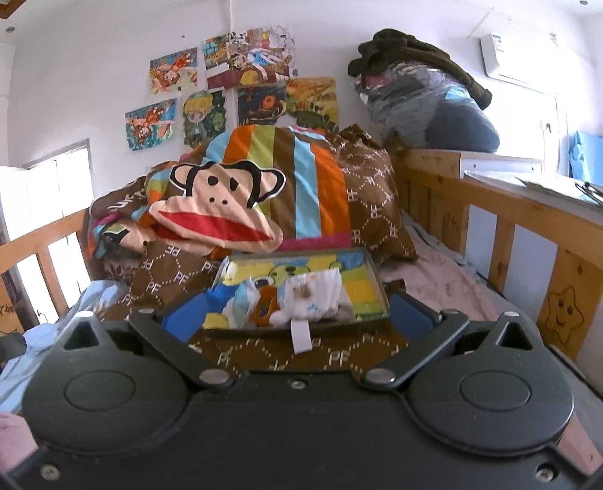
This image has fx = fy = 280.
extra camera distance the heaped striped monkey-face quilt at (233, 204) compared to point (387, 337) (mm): 271
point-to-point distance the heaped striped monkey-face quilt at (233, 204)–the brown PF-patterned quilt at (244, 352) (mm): 393
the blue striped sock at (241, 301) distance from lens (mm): 507
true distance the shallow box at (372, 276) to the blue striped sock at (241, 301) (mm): 287
